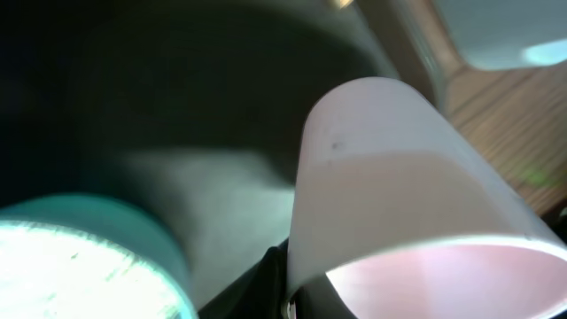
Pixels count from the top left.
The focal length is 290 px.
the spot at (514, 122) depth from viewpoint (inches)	6.5
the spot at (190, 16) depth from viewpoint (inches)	4.5
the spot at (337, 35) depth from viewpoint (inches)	5.0
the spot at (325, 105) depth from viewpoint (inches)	4.6
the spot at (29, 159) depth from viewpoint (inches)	4.8
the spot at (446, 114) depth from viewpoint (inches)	6.0
